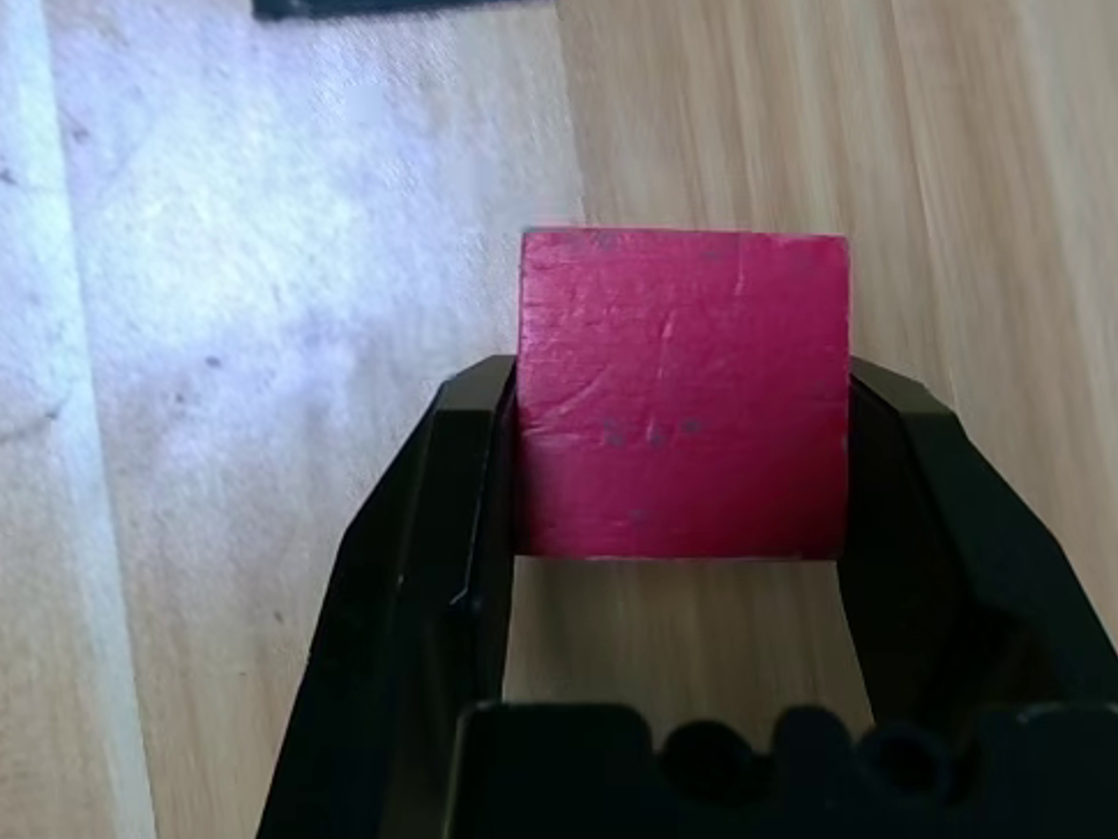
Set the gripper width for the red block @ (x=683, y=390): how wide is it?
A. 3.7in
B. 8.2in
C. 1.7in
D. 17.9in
C
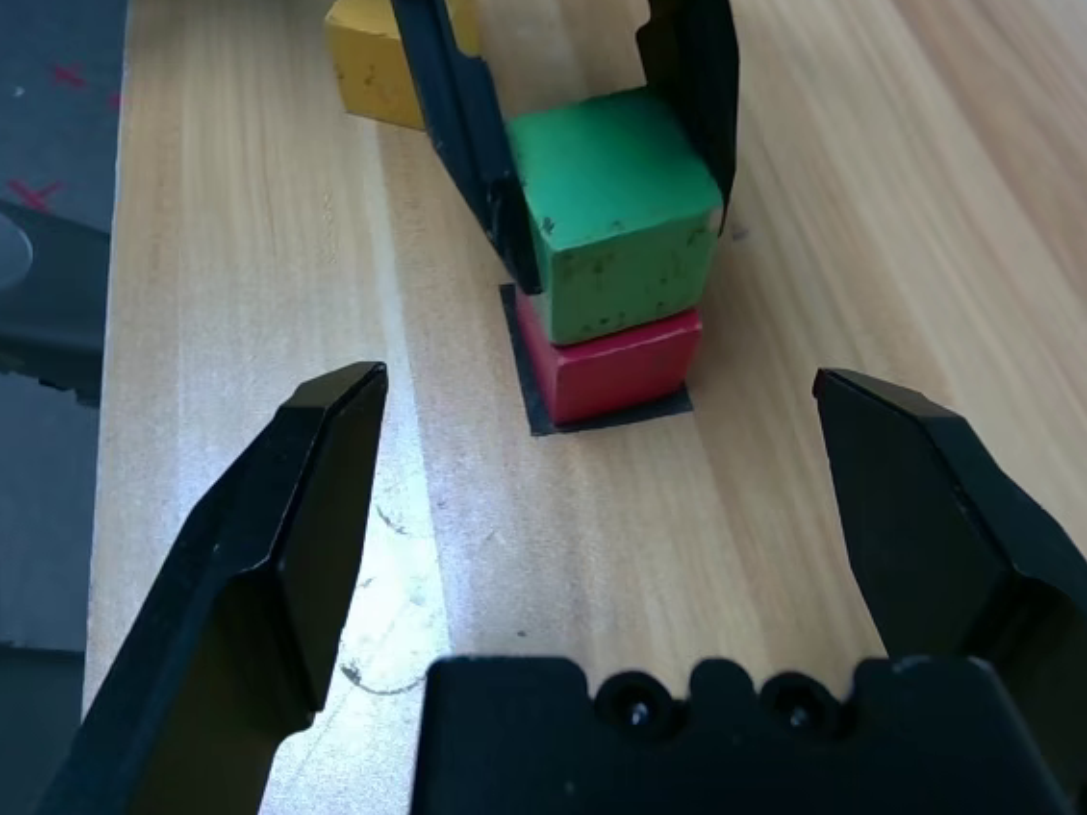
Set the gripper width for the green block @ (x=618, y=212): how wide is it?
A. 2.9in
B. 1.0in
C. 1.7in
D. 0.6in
C
